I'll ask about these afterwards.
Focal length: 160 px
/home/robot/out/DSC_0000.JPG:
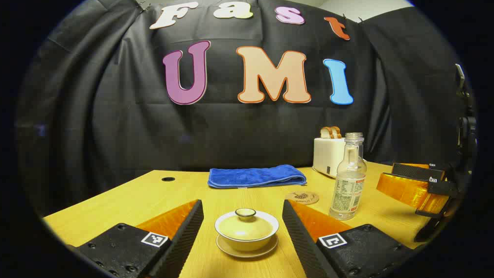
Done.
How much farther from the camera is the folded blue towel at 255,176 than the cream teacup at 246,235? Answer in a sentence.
The additional distance from the camera to the folded blue towel at 255,176, beyond the cream teacup at 246,235, is 41.2 cm.
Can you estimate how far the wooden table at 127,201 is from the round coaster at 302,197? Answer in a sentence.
A string stretched from the round coaster at 302,197 to the wooden table at 127,201 would measure 48.9 cm.
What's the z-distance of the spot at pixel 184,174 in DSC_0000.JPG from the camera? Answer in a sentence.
The spot at pixel 184,174 in DSC_0000.JPG is at a depth of 67.2 cm.
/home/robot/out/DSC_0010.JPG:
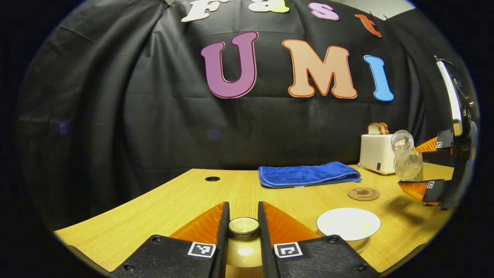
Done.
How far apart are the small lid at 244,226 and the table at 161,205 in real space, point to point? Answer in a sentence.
The straight-line distance between the small lid at 244,226 and the table at 161,205 is 30.0 cm.
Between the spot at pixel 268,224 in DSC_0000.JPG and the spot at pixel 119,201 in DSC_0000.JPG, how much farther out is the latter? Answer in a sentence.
The distance from the camera to the spot at pixel 119,201 in DSC_0000.JPG exceeds that to the spot at pixel 268,224 in DSC_0000.JPG by 11.4 cm.
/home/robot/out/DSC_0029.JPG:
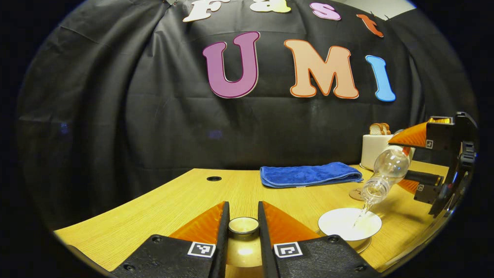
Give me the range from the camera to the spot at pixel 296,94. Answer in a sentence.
The spot at pixel 296,94 lies at roughly 61.7 cm from the camera.
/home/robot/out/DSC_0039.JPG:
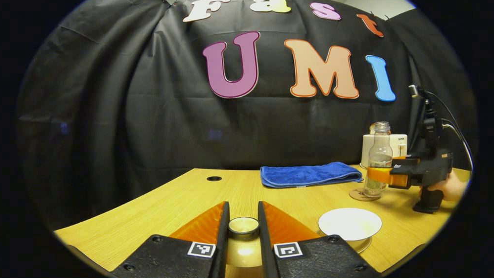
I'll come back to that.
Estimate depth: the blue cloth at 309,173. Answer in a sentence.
In this image, the depth of the blue cloth at 309,173 is roughly 51.0 cm.
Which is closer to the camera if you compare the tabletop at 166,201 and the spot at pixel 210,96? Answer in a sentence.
Weighing the tabletop at 166,201 against the spot at pixel 210,96 for camera distance, the nearer is the tabletop at 166,201.
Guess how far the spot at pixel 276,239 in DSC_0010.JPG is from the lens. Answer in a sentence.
The spot at pixel 276,239 in DSC_0010.JPG is at a depth of 7.3 cm.
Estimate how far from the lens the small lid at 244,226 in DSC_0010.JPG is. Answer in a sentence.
In camera coordinates, the small lid at 244,226 in DSC_0010.JPG has a depth of 10.2 cm.
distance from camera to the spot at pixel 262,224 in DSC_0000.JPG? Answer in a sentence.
From where the picture was taken, the spot at pixel 262,224 in DSC_0000.JPG is about 17.5 cm away.
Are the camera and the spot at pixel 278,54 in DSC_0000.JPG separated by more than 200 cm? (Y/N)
N.
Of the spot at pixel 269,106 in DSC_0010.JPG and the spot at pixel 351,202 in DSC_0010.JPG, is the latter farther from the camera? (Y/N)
N.
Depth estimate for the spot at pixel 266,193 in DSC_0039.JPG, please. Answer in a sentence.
The camera sees the spot at pixel 266,193 in DSC_0039.JPG at a depth of 43.1 cm.
